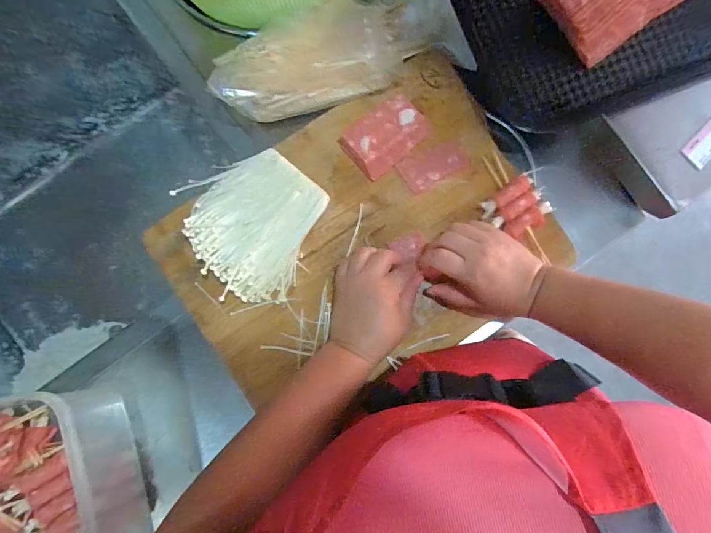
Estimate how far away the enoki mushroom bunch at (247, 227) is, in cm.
42.0
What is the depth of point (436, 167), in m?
0.45
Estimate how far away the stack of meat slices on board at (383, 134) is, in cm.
43.7
